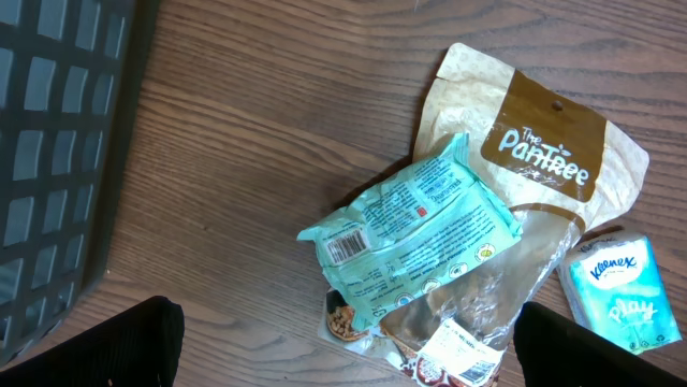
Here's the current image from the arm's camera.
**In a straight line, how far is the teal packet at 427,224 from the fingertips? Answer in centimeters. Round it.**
13

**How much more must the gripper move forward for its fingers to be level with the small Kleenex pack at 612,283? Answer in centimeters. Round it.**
10

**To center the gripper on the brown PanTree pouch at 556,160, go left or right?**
right

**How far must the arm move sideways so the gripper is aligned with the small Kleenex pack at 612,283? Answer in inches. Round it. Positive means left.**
-7

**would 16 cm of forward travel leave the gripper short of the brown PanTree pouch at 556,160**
No

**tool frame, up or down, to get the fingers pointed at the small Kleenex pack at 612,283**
down

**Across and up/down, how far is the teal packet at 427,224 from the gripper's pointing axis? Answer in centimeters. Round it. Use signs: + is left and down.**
(-5, 4)

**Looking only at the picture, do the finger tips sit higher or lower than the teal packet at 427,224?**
Lower

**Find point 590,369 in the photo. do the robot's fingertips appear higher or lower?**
Higher

